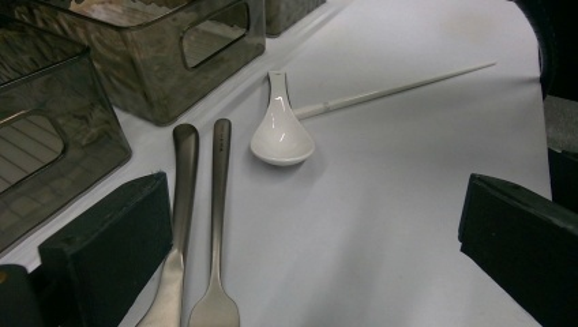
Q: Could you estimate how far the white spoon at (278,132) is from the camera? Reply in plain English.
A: 0.23 metres from the camera.
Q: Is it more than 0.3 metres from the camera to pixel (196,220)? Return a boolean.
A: False
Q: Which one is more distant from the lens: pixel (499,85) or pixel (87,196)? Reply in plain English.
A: Looks like pixel (499,85).
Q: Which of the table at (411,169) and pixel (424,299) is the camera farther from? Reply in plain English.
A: The table at (411,169) lies farther out.
